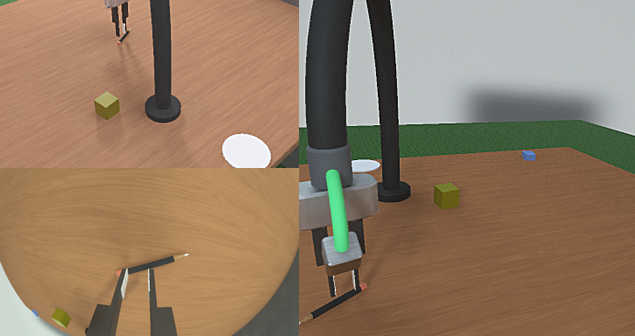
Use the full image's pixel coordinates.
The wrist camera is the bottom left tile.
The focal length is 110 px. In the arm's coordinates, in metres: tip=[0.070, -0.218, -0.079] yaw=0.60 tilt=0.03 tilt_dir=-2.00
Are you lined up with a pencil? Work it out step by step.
Pencil: at (153, 264)
Where the gripper would land: (138, 266)
Gap right in the image: about 0.018 m
Gap up in the image: about 0.006 m
Image right, in the arm's axes = (cos(yaw), sin(yaw)) = (cos(0.60), sin(0.60)) = (0.825, 0.565)
Image up, in the arm's axes = (-sin(yaw), cos(yaw)) = (-0.565, 0.825)
Move = gap right * image right + gap up * image up = 0.018 * (0.825, 0.565) + 0.006 * (-0.565, 0.825) = (0.011, 0.015) m
Goal = tip + move = (0.070, -0.218) + (0.011, 0.015) = (0.081, -0.203) m
Length of the move = sqrt(0.011^2 + 0.015^2) = 0.019 m
Lined up (within 0.02 m)? 0.019 < 0.02, so yes
